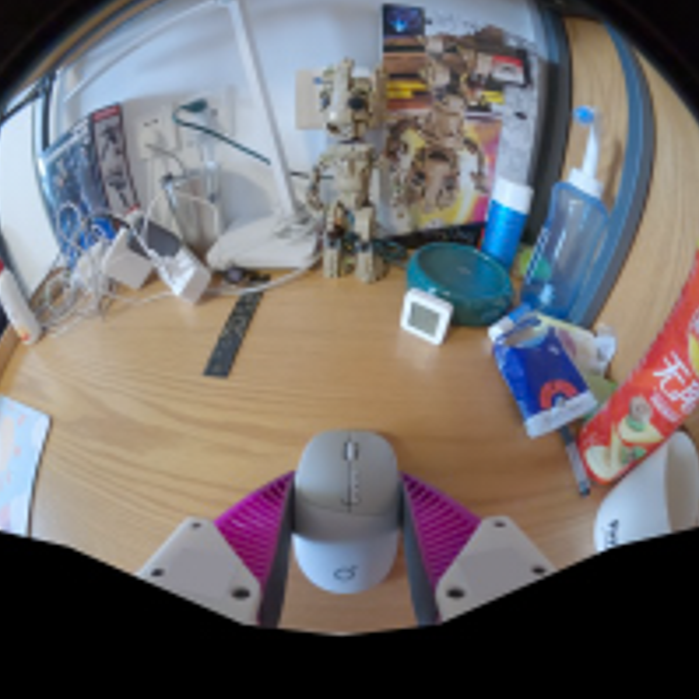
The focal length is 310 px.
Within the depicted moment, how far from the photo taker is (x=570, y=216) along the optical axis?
22.2 centimetres

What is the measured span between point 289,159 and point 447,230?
22.4 cm

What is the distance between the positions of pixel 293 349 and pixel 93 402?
224 millimetres

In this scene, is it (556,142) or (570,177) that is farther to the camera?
(556,142)

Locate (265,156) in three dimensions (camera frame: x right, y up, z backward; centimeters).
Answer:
(-11.6, 27.2, -35.6)

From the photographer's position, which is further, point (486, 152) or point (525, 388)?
point (486, 152)

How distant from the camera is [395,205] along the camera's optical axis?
33.6cm

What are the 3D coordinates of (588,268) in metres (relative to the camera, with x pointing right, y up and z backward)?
(0.258, 0.089, -0.245)

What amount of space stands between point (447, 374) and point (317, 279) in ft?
0.614

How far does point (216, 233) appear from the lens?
0.382 meters

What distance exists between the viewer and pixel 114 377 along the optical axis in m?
0.251

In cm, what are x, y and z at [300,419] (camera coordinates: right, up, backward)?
(-3.7, -5.3, -22.9)

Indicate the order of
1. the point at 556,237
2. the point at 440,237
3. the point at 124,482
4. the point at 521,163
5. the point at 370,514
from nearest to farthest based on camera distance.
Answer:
the point at 370,514 → the point at 124,482 → the point at 556,237 → the point at 521,163 → the point at 440,237

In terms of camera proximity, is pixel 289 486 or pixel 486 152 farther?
pixel 486 152

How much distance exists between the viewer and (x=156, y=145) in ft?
1.048

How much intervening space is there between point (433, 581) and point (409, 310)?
0.773ft

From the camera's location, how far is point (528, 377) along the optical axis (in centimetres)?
22.9

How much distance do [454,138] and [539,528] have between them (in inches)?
15.31

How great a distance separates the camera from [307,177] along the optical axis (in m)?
0.347

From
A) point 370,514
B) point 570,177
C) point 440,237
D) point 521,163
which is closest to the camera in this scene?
point 370,514

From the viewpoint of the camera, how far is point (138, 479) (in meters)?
0.183

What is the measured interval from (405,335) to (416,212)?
17.5 cm

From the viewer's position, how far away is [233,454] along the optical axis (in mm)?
206
